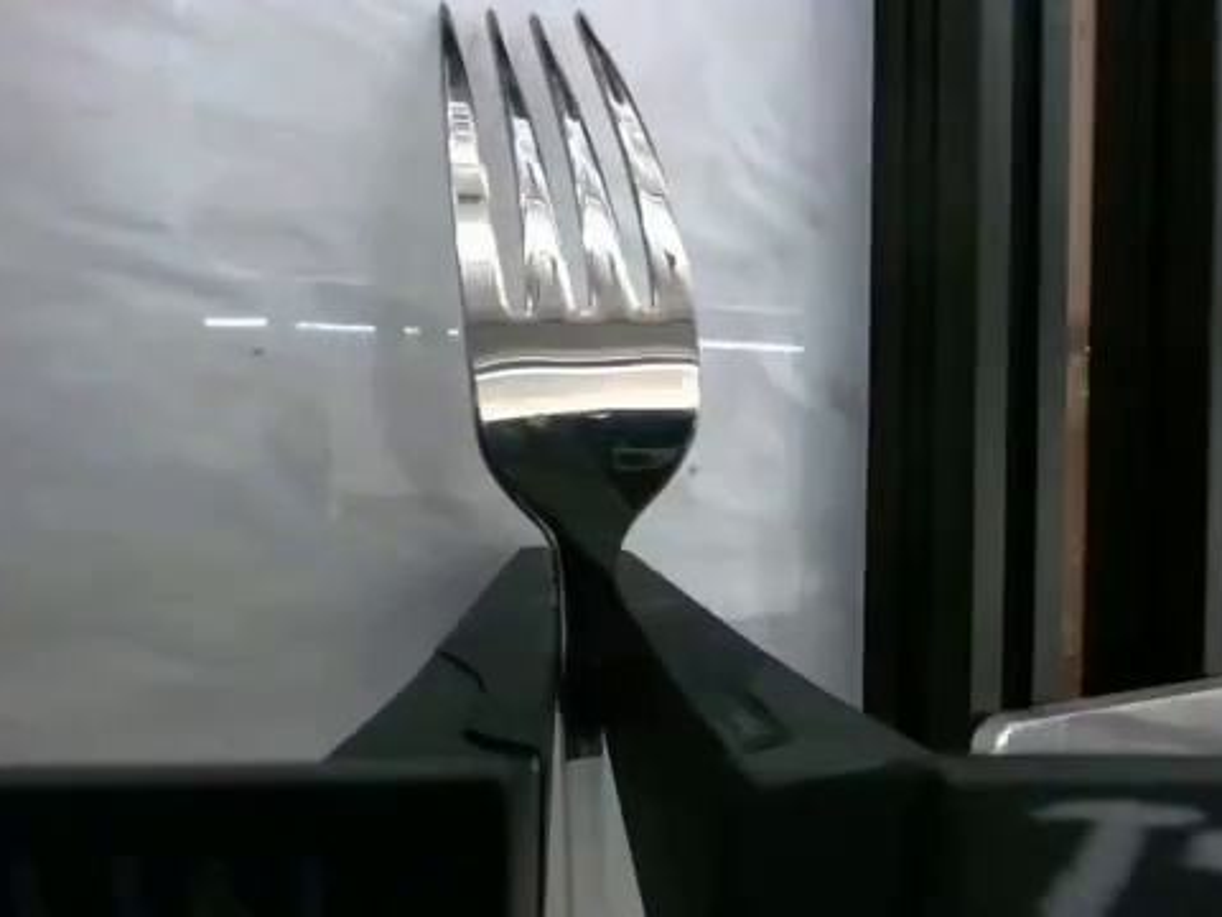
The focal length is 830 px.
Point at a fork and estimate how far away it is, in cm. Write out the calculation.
Location: (584, 360)
Edge pixels: (470, 387), (696, 366)
Apparent span = √((696 - 470)² + (387 - 366)²) = 227 px
Actual span ≈ 2.8 cm
Depth = focal length × actual span / apparent span = 830 × 2.8 / 227 = 10.2 cm
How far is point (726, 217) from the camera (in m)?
0.139
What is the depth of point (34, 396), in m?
0.099
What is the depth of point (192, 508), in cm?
10.6
